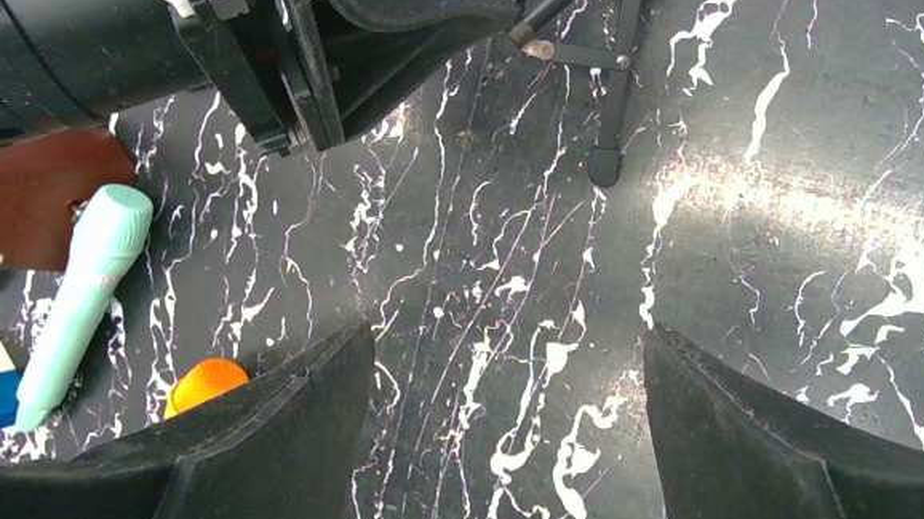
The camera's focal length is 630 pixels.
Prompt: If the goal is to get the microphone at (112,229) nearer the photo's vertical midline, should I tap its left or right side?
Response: Left

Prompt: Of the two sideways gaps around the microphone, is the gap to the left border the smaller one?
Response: Yes

